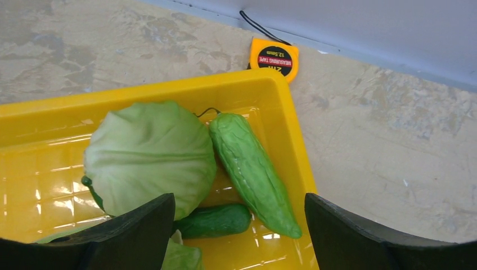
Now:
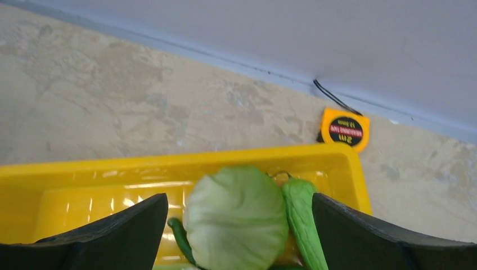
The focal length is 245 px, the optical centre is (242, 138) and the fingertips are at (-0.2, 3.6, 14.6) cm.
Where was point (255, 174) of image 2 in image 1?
[170, 106]
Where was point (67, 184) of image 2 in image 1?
out of view
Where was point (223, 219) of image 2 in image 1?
[125, 156]
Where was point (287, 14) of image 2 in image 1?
out of view
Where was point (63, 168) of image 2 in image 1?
out of view
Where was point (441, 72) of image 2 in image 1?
out of view
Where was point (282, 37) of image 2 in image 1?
out of view
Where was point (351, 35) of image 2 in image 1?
out of view
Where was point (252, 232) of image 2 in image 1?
[162, 169]
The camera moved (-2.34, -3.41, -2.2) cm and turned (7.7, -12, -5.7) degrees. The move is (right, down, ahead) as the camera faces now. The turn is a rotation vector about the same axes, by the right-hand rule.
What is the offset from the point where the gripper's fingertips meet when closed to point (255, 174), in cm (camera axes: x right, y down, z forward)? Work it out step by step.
Same point in image 1: (170, 106)
Lens distortion: small
Corrected for the turn = (170, 106) rotated by (-7.7, 12, 5.7) degrees = (225, 136)
Parallax in y = 136 - 174 = -38 px
Pixels from centre = 136 - 138 = -2 px
Depth = (focal length × move down - pixels from centre × move ahead) / parallax = (245 × (-3.41) - (-2) × (-2.2)) / (-38) = (-835.45 - 4.4) / (-38) = -839.85 / (-38) = 22.1 cm
Right of the camera = (x - centre x) × depth / focal length = (255 - 242) × 22.1 / 245 = 1.2 cm
Down from the camera = (y - centre y) × depth / focal length = (174 - 138) × 22.1 / 245 = 3.2 cm
Offset = (right, down, depth) - fingertips = (1.2, 3.2, 22.1) - (-0.2, 3.6, 14.6) = (1.4, -0.4, 7.5) cm
Would closing now pinch that exact spot? no
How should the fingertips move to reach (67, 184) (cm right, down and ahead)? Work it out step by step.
Same point in image 1: out of view, so can't triangulate
Estimated depth ≈ 27.5 cm
Right of the camera ≈ -19.9 cm
Down from the camera ≈ 5.3 cm
Offset = (right, down, depth) - fingertips = (-19.9, 5.3, 27.5) - (-0.2, 3.6, 14.6) = (-19.7, 1.7, 12.9) cm
Would closing now pinch that exact spot? no
